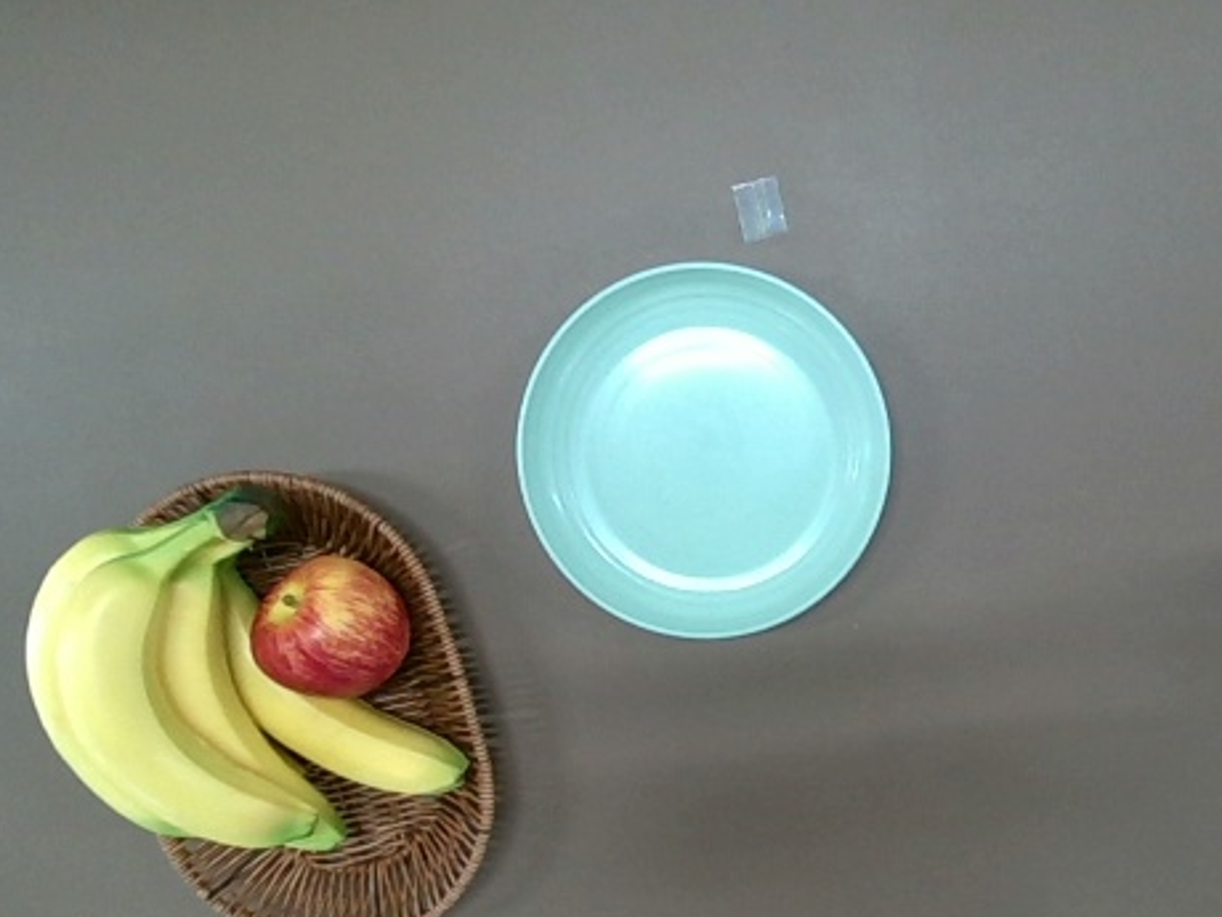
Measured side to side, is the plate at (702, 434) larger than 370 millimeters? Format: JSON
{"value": false}

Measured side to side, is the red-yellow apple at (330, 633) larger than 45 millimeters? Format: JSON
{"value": true}

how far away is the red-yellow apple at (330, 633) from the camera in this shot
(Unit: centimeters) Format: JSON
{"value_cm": 51.6}

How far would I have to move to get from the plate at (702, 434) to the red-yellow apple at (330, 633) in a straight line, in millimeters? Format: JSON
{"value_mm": 217}

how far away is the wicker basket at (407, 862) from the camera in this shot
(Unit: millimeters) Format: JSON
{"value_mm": 597}

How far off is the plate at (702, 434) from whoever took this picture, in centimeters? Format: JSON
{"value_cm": 55.8}

